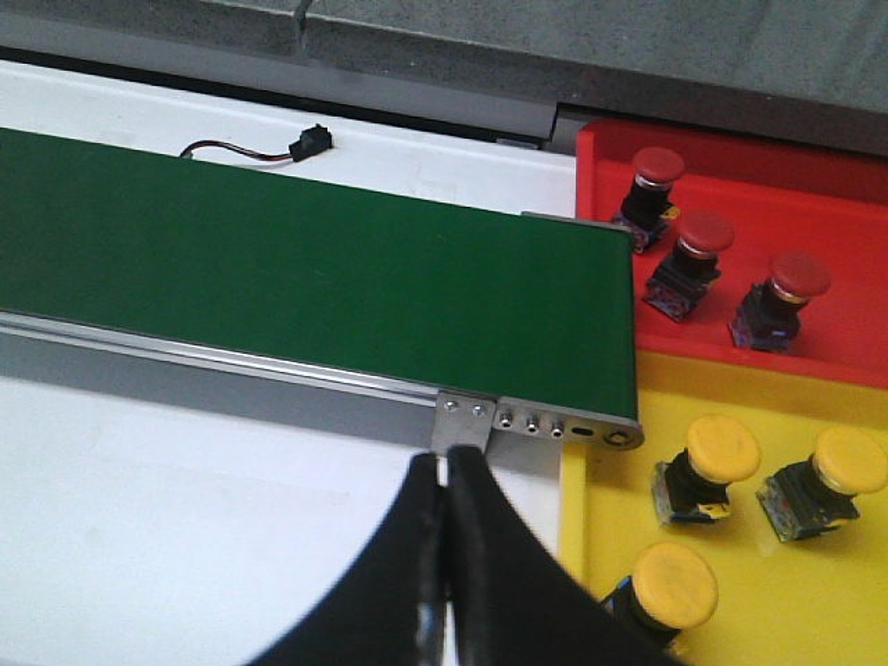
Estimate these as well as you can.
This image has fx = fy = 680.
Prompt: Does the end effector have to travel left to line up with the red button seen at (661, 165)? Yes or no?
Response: no

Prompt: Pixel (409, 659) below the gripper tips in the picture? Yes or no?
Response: yes

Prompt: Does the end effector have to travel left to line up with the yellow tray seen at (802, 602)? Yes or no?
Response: no

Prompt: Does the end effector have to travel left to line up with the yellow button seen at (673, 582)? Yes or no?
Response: no

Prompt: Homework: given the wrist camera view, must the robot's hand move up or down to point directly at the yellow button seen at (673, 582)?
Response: down

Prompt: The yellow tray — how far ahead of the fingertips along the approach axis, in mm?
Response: around 205 millimetres

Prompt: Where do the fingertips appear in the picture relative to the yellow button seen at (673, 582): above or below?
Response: above

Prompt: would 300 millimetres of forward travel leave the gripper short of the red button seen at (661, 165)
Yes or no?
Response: yes

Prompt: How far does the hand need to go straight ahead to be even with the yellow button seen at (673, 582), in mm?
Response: around 150 millimetres

